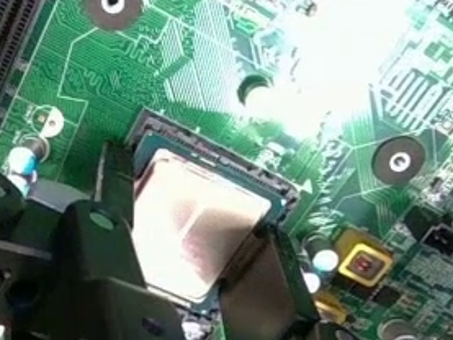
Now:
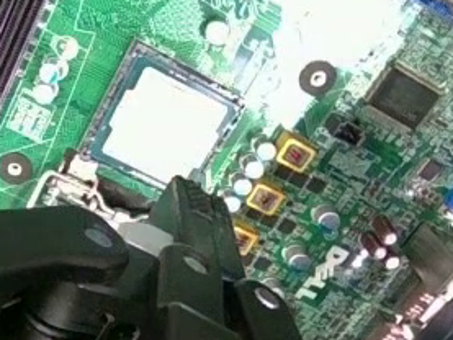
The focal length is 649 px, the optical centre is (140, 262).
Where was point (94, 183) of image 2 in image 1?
hidden
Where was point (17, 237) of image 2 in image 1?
on the gripper
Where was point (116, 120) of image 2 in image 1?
hidden
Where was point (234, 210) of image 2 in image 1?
hidden
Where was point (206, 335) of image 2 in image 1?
on the gripper
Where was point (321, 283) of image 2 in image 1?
out of view
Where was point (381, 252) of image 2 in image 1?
out of view
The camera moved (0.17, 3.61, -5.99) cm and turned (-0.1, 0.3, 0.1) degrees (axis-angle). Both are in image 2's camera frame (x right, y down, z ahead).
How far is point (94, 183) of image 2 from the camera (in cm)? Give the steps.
Same point in image 1: hidden, so can't triangulate
Depth ≈ 22.7 cm
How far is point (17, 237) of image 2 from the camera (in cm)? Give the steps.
Same point in image 1: it moves with the camera, so can't triangulate
Depth ≈ 10.3 cm
